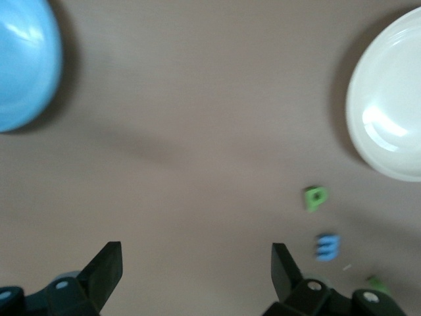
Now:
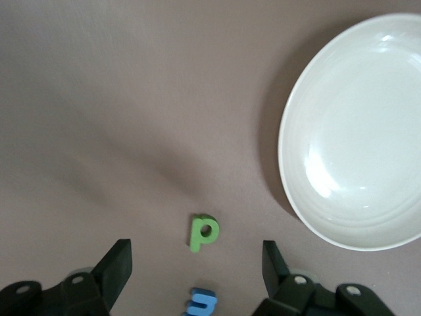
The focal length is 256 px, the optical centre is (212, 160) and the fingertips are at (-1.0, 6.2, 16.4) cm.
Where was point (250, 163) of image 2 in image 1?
[326, 133]
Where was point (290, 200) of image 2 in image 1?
[368, 156]
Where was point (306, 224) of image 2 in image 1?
[386, 172]
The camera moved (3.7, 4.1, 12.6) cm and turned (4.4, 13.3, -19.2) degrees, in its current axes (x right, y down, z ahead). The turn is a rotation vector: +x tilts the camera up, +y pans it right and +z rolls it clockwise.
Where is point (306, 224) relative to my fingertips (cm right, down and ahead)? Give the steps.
Same point in image 1: (386, 172)
Lens distortion: small
With the camera's turn undone = (386, 172) rotated by (-4.4, -13.3, 19.2) degrees = (298, 231)
Parallax in x = 298 − 306 = -8 px, too small to triangulate
Estimated depth ≈ 21.1 cm
Right of the camera = (x − centre x) × depth / focal length = (306 − 212) × 21.1 / 256 = 7.7 cm
Down from the camera = (y − centre y) × depth / focal length = (224 − 160) × 21.1 / 256 = 5.3 cm
From the fingertips = (right, down, depth) − fingertips = (7.7, 5.3, 21.1) − (-1.0, 6.2, 16.4) = (8.7, -0.9, 4.7) cm
Between the fingers? no
